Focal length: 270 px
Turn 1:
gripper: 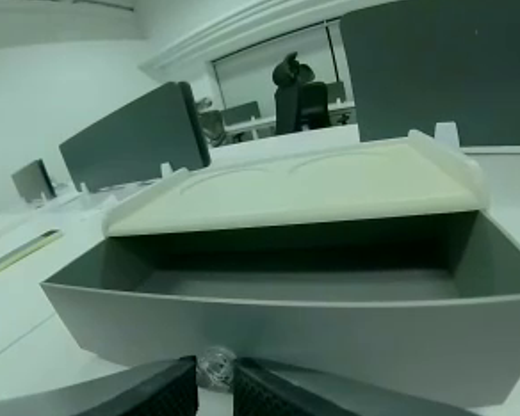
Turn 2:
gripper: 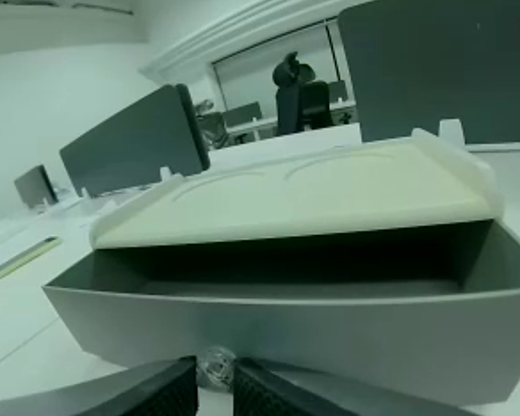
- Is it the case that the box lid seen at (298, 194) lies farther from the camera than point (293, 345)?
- yes
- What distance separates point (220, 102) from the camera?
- approx. 3.92 m
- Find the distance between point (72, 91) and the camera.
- approx. 2.66 m
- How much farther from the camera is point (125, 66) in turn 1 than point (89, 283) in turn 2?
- 3.14 m
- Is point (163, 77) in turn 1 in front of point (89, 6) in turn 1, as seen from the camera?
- no
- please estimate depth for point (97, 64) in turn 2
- approx. 2.94 m
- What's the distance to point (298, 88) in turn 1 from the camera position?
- approx. 1.35 m
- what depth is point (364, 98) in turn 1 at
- approx. 0.43 m
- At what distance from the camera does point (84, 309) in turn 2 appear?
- approx. 0.12 m
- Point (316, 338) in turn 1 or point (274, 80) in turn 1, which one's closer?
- point (316, 338) in turn 1
